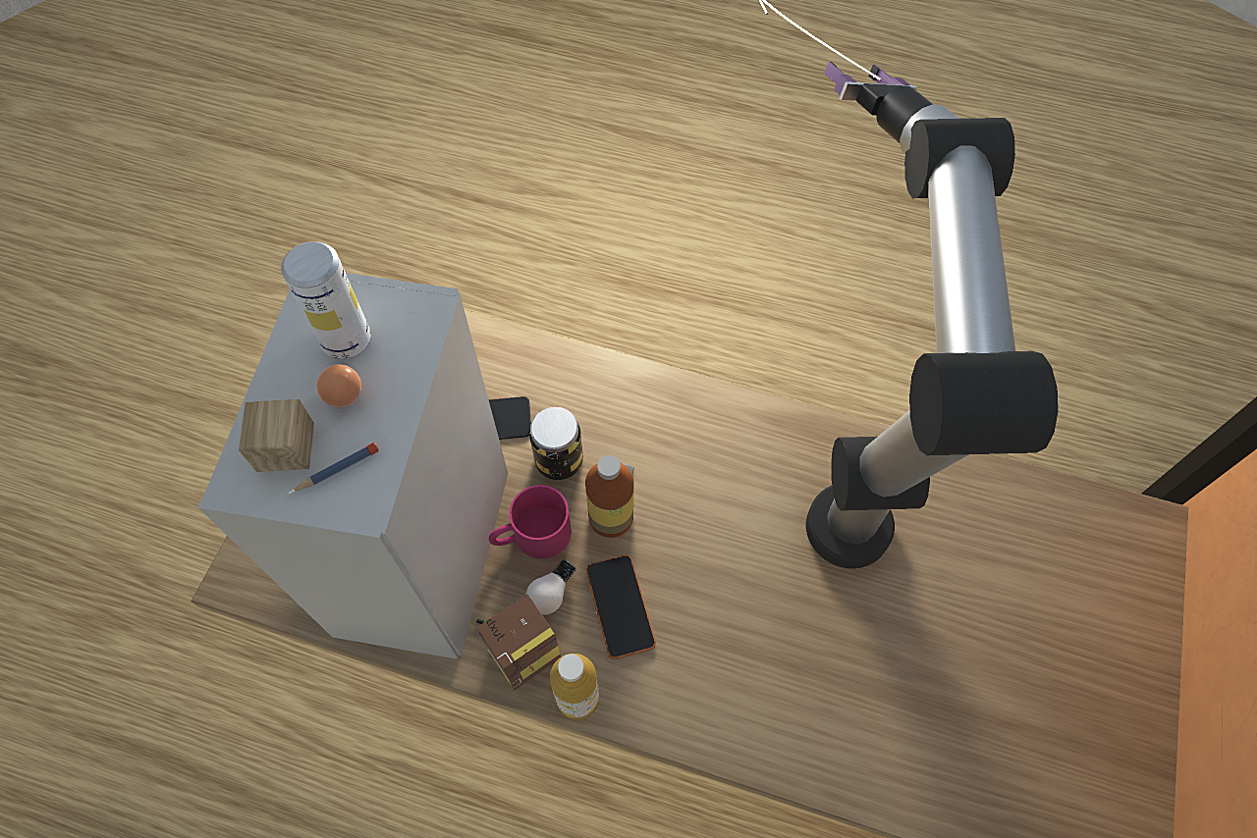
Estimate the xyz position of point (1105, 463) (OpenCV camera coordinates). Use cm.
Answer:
(116.0, 10.9, 230.5)

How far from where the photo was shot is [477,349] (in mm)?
1542

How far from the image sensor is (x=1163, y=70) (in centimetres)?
293.9

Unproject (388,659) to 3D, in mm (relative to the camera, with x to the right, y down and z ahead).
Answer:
(-331, 332, 1305)

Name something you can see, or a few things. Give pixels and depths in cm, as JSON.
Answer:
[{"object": "block", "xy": [276, 435], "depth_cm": 88.7}, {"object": "bottle", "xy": [610, 497], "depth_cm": 127.3}]

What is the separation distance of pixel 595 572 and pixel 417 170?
69.83 inches

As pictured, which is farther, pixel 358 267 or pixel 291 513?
pixel 358 267

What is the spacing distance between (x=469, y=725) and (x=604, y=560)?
2.783ft

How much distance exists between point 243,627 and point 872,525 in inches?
58.54

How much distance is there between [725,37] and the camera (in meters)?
3.008

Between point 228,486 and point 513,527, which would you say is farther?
point 513,527

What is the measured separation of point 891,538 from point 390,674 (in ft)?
3.965

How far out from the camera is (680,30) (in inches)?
119.02

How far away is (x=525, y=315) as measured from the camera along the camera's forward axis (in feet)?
8.235

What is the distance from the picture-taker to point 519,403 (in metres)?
1.485

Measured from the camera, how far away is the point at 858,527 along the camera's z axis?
1.294m

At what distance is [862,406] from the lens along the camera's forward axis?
238.0 centimetres

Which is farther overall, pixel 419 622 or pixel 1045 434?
pixel 419 622
